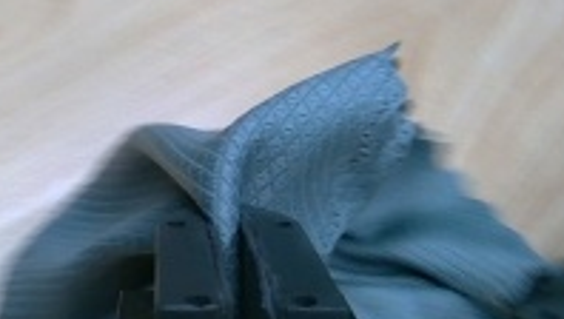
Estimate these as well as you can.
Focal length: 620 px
Q1. Compare the depth of the surface at column 519, row 200 and the surface at column 445, row 38. Which is farther?
A1. The surface at column 445, row 38, I'd say.

Q2. At what distance from the camera does the surface at column 78, row 163 appear (cm)? Round it.
A2. Around 19 cm.

Q3. How long would a straight line from the surface at column 195, row 24 to the surface at column 235, row 44 be (cm)? Round it.
A3. 2 cm

Q4. Report the depth value at the surface at column 195, row 24. Use cm. Round it.
A4. About 25 cm from the camera.

Q5. The surface at column 235, row 44 — depth (cm)? Round it.
A5. The surface at column 235, row 44 sits about 25 cm away.

